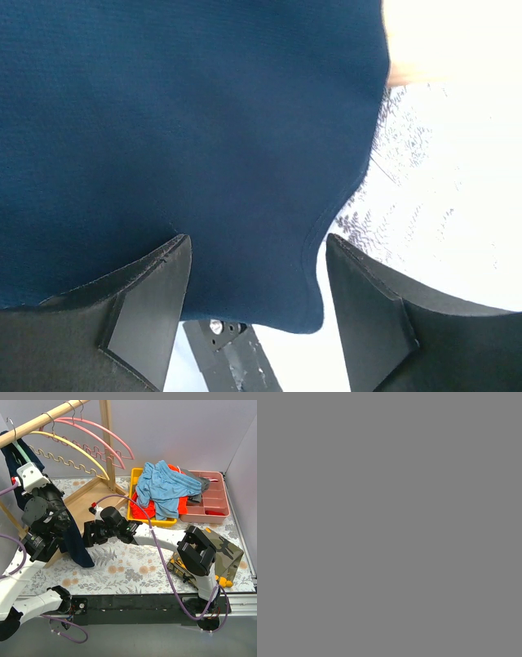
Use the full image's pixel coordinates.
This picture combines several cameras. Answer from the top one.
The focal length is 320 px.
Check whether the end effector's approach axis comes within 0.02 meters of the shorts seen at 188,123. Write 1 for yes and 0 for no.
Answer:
0
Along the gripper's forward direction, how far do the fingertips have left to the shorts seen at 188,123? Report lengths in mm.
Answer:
Something like 45 millimeters.
